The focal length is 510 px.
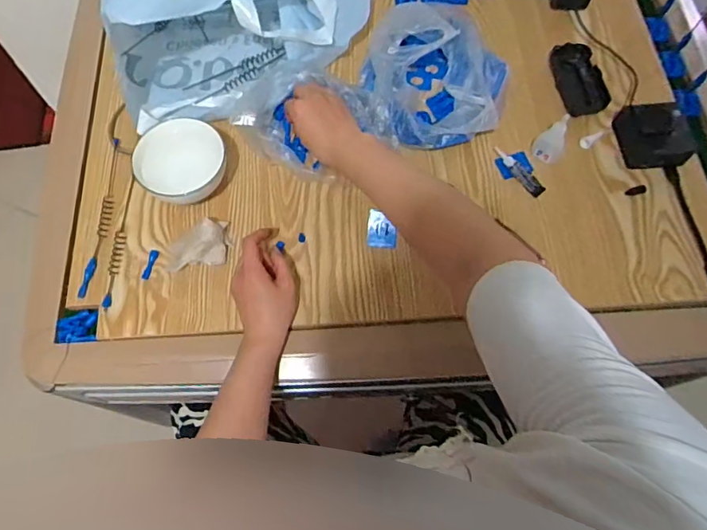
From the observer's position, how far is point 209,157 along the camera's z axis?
24.10 inches

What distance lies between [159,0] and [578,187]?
0.565 meters

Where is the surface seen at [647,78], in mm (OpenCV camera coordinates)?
(391, -250, 711)

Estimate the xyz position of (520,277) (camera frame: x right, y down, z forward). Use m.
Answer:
(0.122, 0.009, 0.387)

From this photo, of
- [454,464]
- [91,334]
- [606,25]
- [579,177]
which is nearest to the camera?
[454,464]

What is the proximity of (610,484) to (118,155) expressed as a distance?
2.198 ft

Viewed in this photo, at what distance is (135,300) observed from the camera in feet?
1.993

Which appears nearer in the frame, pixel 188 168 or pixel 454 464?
pixel 454 464

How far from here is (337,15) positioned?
0.719 m

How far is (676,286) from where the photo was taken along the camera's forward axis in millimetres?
625

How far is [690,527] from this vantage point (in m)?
0.237

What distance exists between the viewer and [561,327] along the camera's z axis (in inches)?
14.11

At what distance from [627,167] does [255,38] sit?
1.804 ft

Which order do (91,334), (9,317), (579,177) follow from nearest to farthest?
(91,334) → (579,177) → (9,317)

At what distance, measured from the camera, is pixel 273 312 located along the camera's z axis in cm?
54.7

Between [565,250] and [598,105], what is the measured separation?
8.51 inches

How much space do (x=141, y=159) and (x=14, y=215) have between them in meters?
1.372

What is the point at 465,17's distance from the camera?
0.705 m

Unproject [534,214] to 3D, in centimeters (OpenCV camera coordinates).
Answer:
(22.4, -6.3, 65.6)

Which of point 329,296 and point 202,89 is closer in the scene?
point 329,296

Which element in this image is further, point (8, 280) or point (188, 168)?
point (8, 280)

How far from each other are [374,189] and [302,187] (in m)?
0.169

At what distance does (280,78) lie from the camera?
67.0 cm
